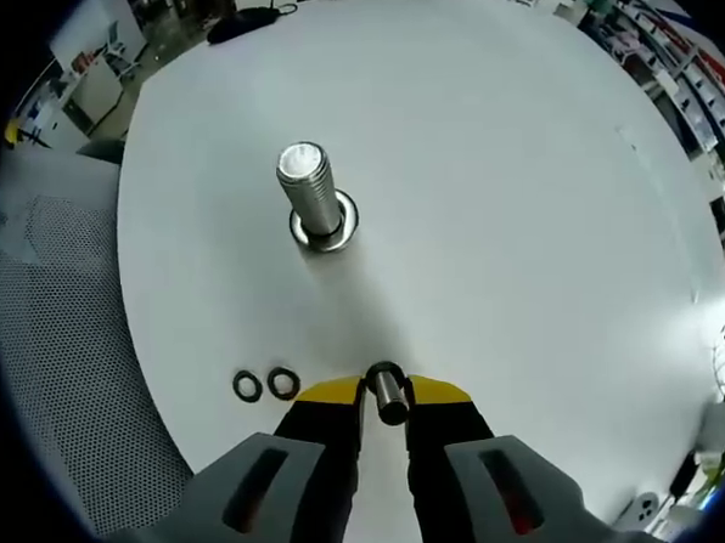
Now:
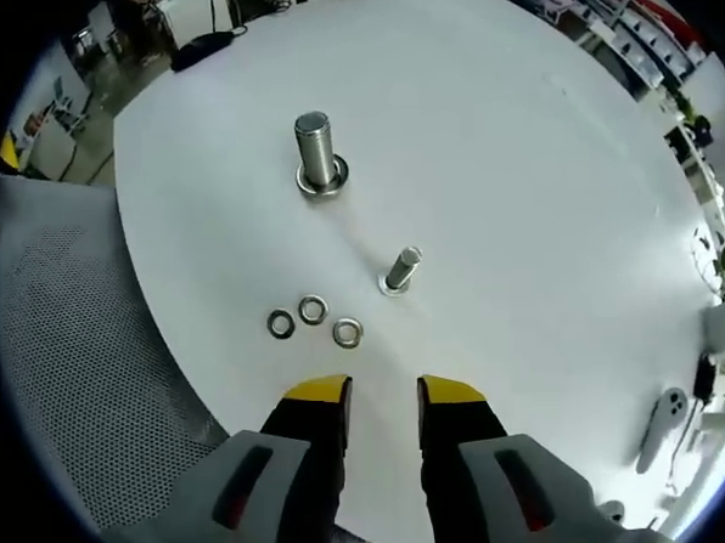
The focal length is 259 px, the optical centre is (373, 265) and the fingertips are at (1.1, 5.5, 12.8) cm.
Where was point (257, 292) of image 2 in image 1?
[236, 346]
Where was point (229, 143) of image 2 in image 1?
[238, 148]
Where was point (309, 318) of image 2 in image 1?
[279, 392]
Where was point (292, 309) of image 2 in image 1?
[262, 375]
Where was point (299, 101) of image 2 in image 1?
[329, 107]
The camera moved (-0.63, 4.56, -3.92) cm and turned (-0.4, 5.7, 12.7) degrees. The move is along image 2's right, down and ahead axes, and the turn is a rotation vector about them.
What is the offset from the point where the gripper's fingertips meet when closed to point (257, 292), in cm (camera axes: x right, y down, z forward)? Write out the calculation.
Match in image 1: (236, 346)
Lens distortion: too large to triangulate
Depth: about 15.9 cm
Right of the camera: about -7.7 cm
Down from the camera: about 1.8 cm
From the fingertips = (right, down, depth) - fingertips = (-7.7, 1.8, 15.9) - (1.1, 5.5, 12.8) = (-8.8, -3.7, 3.1) cm
Would closing now pinch that exact spot? no
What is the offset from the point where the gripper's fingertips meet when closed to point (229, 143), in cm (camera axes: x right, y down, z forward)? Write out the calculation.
Match in image 1: (238, 148)
Lens distortion: large, but it has little effect on this depth
Without the rotation = (238, 148) rotated by (0.4, -5.7, -12.7) degrees = (178, 176)
Shift in x = 178 - 229 = -51 px
Pixels from centre = 178 - 373 = -195 px
Depth = (focal length * move right - pixels from centre * move ahead) / shift = (259 * (-0.63) - (-195) * (-3.92)) / (-51) = (-163.17 - 764.4) / (-51) = -927.57 / (-51) = 18.2 cm
Right of the camera: about -12.6 cm
Down from the camera: about -10.6 cm
From the fingertips = (right, down, depth) - fingertips = (-12.6, -10.6, 18.2) - (1.1, 5.5, 12.8) = (-13.7, -16.1, 5.4) cm
Would closing now pinch that exact spot? no
